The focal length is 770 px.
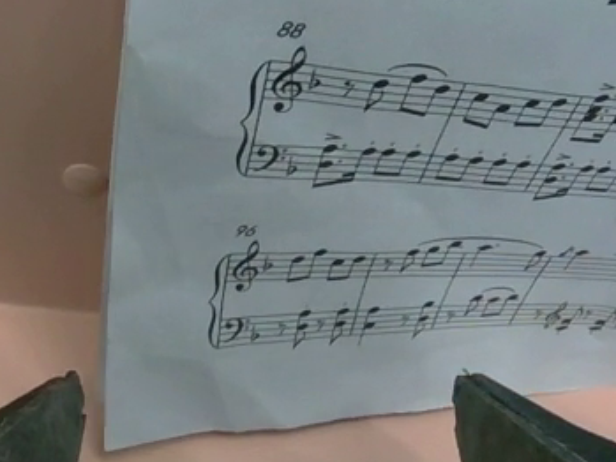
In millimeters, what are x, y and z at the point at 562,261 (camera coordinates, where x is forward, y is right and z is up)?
(154, 50, -6)

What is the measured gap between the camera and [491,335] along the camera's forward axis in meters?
0.169

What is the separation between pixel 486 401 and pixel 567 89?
0.169 feet

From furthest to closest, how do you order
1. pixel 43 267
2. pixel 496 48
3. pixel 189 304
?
pixel 43 267, pixel 189 304, pixel 496 48

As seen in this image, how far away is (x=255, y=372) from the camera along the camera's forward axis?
153 millimetres

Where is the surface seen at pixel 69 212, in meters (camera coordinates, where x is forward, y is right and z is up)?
(0.145, -0.046, 0.004)

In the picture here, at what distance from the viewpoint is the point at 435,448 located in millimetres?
176

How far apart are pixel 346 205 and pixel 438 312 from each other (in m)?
0.039

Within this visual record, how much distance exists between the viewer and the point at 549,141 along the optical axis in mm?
128

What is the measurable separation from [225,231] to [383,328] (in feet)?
0.146

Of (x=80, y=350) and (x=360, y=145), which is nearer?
(x=360, y=145)

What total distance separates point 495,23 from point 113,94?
60 millimetres

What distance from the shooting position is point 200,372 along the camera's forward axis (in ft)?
0.489

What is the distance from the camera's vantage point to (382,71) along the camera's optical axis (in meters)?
0.113

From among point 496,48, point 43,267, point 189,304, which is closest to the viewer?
point 496,48

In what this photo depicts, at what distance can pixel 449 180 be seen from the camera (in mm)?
132

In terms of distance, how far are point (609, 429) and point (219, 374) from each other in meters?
0.099

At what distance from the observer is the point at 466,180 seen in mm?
133

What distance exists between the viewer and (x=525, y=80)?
118 mm

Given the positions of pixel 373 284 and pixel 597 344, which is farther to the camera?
pixel 597 344

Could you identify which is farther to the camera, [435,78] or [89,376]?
[89,376]

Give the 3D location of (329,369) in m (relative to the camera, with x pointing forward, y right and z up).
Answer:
(0.160, 0.004, -0.028)

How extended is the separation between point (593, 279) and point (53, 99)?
0.112 metres
